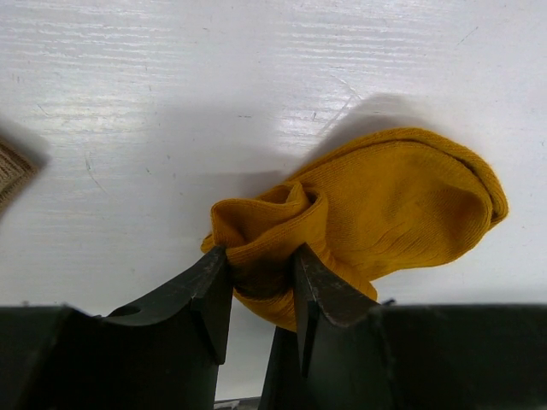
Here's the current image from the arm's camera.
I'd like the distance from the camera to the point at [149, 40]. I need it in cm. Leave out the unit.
10.9

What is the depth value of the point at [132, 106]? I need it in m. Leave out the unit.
0.120

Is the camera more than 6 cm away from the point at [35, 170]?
yes

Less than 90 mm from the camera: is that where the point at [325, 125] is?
no

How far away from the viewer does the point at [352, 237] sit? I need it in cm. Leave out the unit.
15.6

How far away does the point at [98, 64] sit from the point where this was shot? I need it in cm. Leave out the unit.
11.0

